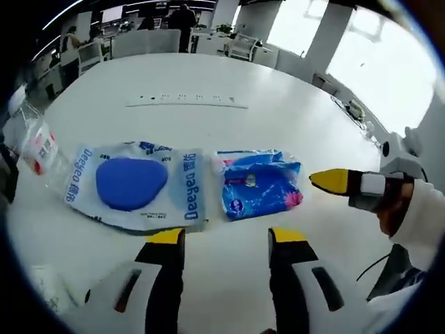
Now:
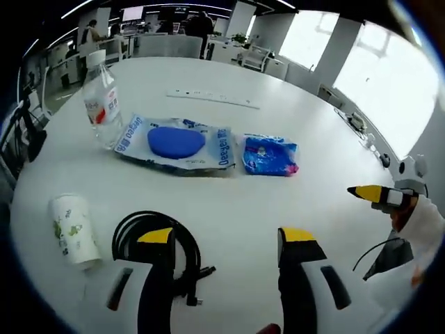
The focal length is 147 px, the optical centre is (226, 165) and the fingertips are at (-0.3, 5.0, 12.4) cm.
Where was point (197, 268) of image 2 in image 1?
out of view
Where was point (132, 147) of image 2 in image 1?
[81, 195]
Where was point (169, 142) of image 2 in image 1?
[120, 184]
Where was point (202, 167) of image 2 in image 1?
[162, 226]
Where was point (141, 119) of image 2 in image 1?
[90, 150]
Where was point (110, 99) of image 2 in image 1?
[38, 146]
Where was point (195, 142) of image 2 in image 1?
[153, 181]
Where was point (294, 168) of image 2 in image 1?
[297, 198]
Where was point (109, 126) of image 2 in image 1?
[51, 173]
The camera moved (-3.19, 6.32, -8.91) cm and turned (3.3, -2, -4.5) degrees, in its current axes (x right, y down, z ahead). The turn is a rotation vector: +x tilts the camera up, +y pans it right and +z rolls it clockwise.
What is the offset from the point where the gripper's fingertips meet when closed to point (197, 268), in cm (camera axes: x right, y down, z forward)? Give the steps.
In image 1: out of view, so can't triangulate
Depth ≈ 13.6 cm
Right of the camera ≈ -3.3 cm
Down from the camera ≈ 11.8 cm
From the fingertips = (right, down, depth) - fingertips = (-3.3, 11.8, 13.6) - (-0.3, 5.0, 12.4) = (-3.0, 6.8, 1.2) cm
Between the fingers? no
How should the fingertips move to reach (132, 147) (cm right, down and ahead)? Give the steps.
In image 1: (81, 195)
Lens distortion: too large to triangulate
Depth ≈ 21.5 cm
Right of the camera ≈ -16.3 cm
Down from the camera ≈ -3.0 cm
From the fingertips = (right, down, depth) - fingertips = (-16.3, -3.0, 21.5) - (-0.3, 5.0, 12.4) = (-16.0, -8.0, 9.1) cm
Between the fingers? no
